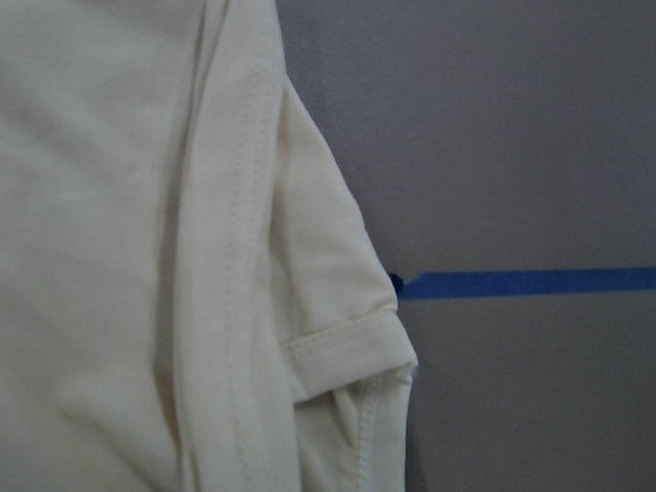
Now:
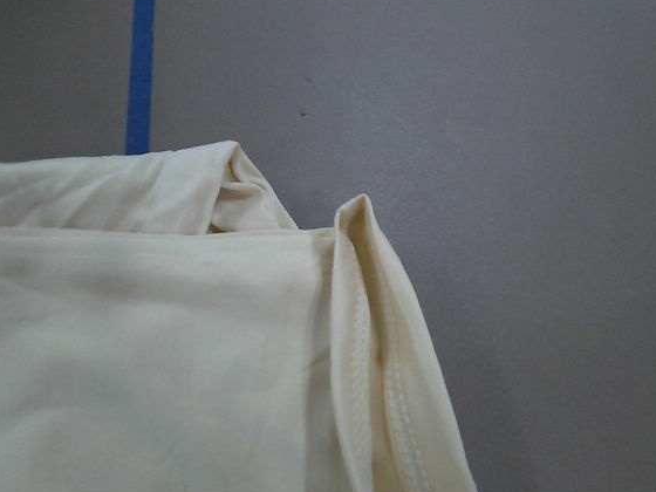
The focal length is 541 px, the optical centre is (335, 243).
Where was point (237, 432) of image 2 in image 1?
[120, 141]
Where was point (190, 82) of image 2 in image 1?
out of view
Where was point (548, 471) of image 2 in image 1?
[436, 227]
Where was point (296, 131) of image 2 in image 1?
out of view
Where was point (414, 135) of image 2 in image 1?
out of view
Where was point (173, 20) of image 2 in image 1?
out of view
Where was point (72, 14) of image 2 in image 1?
out of view
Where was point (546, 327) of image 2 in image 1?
[446, 105]
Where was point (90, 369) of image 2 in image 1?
out of view
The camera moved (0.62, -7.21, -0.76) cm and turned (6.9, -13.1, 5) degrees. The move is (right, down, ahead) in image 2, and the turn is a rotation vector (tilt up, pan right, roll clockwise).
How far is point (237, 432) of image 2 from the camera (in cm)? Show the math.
Match in image 1: (120, 141)
Lens distortion: small
Corrected for the turn = (120, 141) rotated by (-6.9, 13.1, -5) degrees = (251, 224)
Parallax in y = 224 − 432 = -208 px
Pixels from centre = 224 − 243 = -19 px
Depth = (focal length × move down − pixels from centre × move ahead) ÷ parallax = (541 × (-7.21) − (-19) × (-0.76)) ÷ (-208) = (-3900.61 − 14.44) ÷ (-208) = -3915.05 ÷ (-208) = 18.8 cm
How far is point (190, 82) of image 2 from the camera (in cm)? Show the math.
Match in image 1: out of view, so can't triangulate
Estimated depth ≈ 25.6 cm
